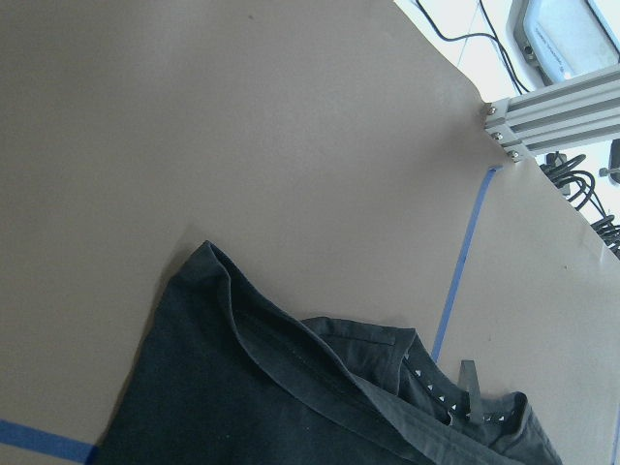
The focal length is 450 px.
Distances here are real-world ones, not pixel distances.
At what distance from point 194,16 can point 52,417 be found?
0.246m

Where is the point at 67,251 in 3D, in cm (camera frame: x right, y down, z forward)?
(-12.8, 0.9, 23.8)

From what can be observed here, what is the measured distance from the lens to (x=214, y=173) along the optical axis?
0.289 metres

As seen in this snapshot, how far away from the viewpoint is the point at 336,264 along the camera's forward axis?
34.1cm

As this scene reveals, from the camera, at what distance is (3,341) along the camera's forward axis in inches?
8.62

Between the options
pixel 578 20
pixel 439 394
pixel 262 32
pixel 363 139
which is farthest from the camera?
pixel 578 20

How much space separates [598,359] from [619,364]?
57 mm

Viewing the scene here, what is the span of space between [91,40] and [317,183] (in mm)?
168

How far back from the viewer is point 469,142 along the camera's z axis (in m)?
0.445

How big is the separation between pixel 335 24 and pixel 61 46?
0.664ft

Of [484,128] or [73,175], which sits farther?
[484,128]

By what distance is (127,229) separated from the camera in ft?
0.841

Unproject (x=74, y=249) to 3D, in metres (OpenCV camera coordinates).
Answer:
(-0.126, 0.008, 0.240)

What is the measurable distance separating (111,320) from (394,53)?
12.25 inches

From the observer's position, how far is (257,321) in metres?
0.289

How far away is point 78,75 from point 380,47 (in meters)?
0.242

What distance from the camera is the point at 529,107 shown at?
42.1 centimetres

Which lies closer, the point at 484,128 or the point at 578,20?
the point at 484,128

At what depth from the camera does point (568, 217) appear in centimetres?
55.6

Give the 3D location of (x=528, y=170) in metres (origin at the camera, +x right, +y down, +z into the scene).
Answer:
(0.245, -0.072, 0.507)

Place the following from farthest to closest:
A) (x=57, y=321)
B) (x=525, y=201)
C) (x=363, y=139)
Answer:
(x=525, y=201)
(x=363, y=139)
(x=57, y=321)

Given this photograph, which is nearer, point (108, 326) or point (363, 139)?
point (108, 326)

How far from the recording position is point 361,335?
1.136 feet
